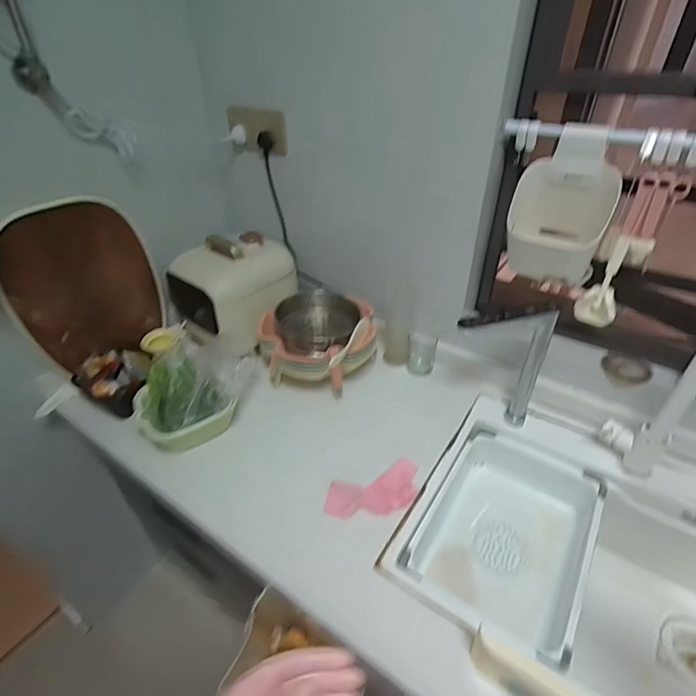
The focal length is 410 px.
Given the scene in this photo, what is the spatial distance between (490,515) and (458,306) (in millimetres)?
438

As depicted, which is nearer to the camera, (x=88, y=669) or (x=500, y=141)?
(x=500, y=141)

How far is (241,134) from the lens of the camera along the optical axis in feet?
3.080

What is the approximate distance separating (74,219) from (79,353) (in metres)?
0.291

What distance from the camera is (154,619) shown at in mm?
1493

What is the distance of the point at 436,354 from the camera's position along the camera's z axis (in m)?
0.964

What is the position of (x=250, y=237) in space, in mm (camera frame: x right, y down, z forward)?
(-230, -260, 973)

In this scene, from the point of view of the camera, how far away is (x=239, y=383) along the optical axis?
2.678 ft

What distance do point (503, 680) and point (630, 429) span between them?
476mm

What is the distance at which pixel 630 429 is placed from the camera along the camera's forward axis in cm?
74.1

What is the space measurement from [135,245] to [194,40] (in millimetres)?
475

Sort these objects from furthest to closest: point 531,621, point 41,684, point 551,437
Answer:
point 41,684 → point 551,437 → point 531,621

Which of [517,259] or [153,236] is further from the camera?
[153,236]

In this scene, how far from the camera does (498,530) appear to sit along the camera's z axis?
804mm

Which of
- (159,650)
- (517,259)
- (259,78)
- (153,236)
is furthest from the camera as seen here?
(159,650)

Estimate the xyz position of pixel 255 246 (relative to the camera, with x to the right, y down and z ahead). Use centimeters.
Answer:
(-21.2, -23.3, 95.0)

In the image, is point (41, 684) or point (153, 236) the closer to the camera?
point (153, 236)

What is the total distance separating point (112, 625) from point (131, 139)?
152.3 cm

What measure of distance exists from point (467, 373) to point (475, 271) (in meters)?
0.234

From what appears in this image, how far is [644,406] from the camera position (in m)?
0.797

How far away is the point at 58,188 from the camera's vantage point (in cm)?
96.9

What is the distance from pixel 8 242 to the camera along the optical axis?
0.729 meters

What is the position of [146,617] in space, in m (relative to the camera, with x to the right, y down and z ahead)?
(-0.720, 0.962, 1.475)
